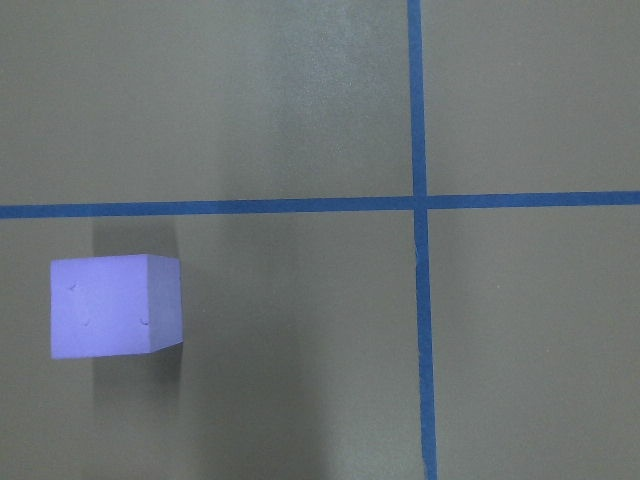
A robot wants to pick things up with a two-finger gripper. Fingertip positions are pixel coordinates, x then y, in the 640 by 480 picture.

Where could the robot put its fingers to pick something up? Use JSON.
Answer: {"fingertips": [[113, 245], [118, 364]]}

